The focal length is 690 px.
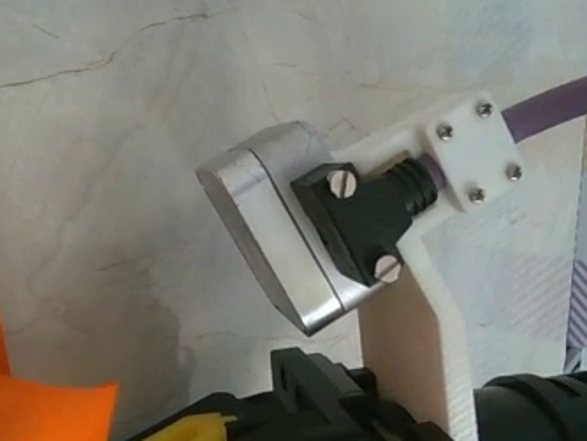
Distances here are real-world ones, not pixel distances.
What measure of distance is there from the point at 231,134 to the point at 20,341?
86 mm

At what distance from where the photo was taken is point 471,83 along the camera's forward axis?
362 millimetres

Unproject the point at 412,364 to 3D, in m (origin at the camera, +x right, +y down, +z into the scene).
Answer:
(0.026, 0.032, 0.153)

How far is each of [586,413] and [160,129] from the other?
12.7cm

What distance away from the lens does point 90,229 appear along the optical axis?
0.546 feet

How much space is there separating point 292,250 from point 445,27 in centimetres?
22.5

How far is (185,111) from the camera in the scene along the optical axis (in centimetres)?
18.9

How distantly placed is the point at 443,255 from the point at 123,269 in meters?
0.217

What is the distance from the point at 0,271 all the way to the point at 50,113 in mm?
37

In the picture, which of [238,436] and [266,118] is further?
[266,118]

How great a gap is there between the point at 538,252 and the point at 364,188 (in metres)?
0.411

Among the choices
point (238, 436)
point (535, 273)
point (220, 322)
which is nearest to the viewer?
point (238, 436)

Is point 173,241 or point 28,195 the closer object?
point 28,195

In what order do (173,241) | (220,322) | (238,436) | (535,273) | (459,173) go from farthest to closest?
1. (535,273)
2. (220,322)
3. (173,241)
4. (238,436)
5. (459,173)

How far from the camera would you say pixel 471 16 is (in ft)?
1.154

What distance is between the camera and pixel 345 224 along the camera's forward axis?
5.20 inches

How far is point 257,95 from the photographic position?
215mm

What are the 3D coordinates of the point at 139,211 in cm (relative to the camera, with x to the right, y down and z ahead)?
(-4.0, -0.2, 17.9)

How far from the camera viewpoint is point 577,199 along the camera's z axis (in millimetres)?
589

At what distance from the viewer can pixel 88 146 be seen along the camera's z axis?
0.163 m

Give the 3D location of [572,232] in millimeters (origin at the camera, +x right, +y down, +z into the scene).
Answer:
(236, 11, 588)

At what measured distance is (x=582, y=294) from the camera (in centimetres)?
66.1

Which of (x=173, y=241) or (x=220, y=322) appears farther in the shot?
(x=220, y=322)
